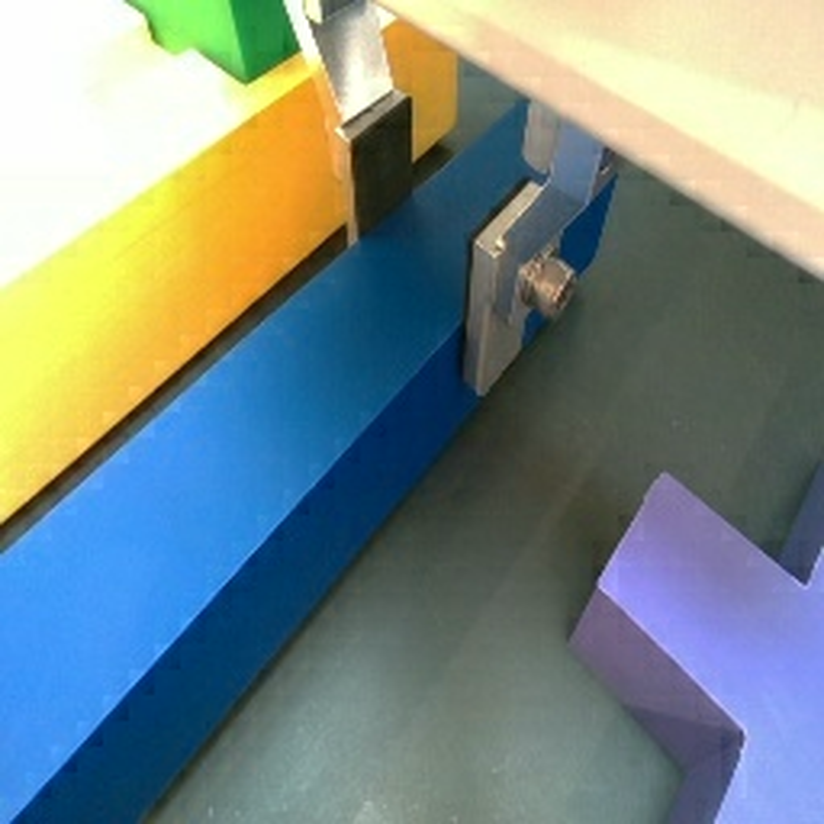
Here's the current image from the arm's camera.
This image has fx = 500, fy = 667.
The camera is 0.135 metres above the work surface.
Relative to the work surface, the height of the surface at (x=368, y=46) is 0.077 metres.
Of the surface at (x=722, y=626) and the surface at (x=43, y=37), the surface at (x=722, y=626) is lower.
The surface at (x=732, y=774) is 0.029 metres above the work surface.
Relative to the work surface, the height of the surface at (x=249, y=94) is 0.054 metres.
